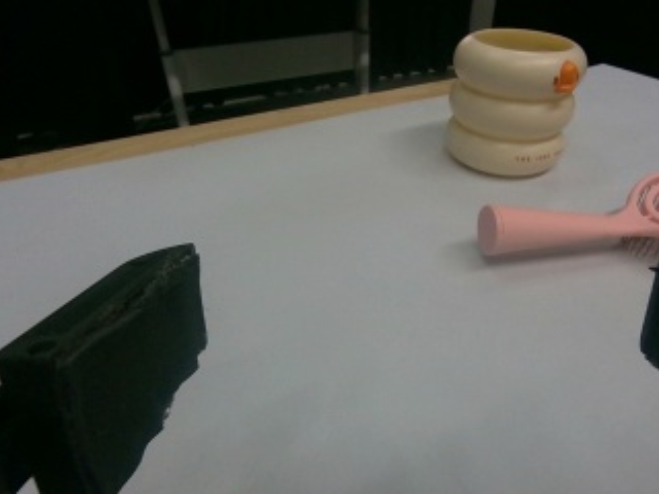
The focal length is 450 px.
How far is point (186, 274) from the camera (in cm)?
8.1
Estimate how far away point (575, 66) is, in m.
0.324
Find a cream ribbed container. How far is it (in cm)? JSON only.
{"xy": [517, 66], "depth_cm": 32.0}
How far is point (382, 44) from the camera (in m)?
2.048
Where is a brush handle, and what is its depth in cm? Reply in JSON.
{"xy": [515, 231], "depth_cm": 26.4}
